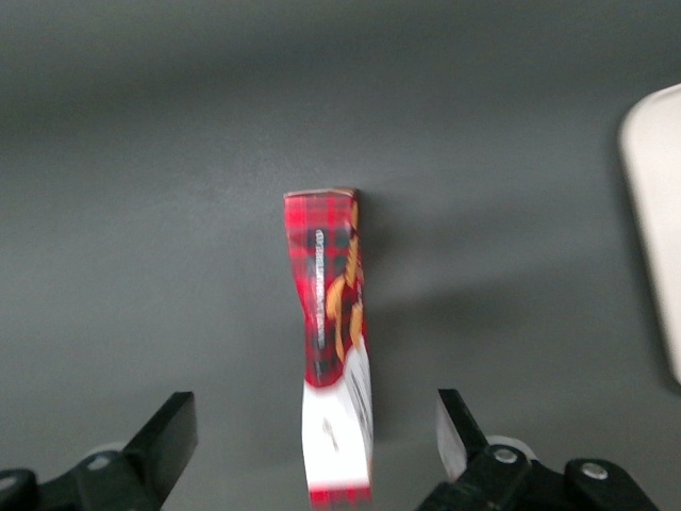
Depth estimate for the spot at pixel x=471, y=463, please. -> around 10.3 cm
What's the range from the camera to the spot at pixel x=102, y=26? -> around 33.2 cm
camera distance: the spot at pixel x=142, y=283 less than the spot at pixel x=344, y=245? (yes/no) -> no
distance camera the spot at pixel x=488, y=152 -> around 33.7 cm
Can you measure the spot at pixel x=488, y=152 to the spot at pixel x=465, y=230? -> around 6.6 cm
